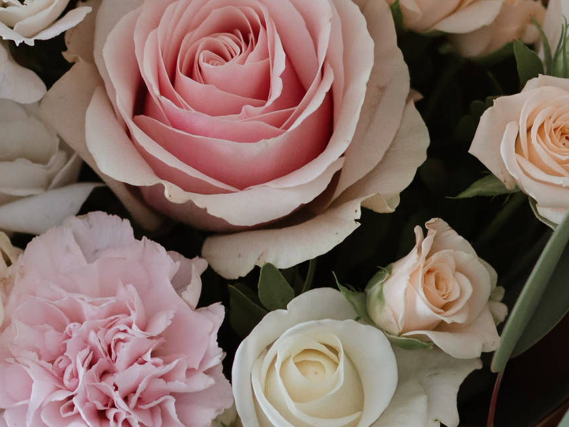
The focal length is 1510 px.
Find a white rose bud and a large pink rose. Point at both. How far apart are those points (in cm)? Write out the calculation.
White rose bud: pixel (439, 295), depth: about 36.0 cm
Large pink rose: pixel (239, 96), depth: about 37.6 cm
Offset in the image plane: about 6.7 cm
Depth offset = 37.6 - 36.0 = 1.6 cm
Straight-line distance = sqrt(offset in the image plane^2 + depth offset^2) = sqrt(6.7^2 + 1.6^2) = 6.9 cm
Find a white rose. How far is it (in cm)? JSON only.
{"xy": [331, 412], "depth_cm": 36.2}
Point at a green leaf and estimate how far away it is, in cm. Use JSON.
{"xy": [538, 284], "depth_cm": 34.9}
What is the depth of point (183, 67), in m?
0.378
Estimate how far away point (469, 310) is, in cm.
36.5
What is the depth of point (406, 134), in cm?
38.3
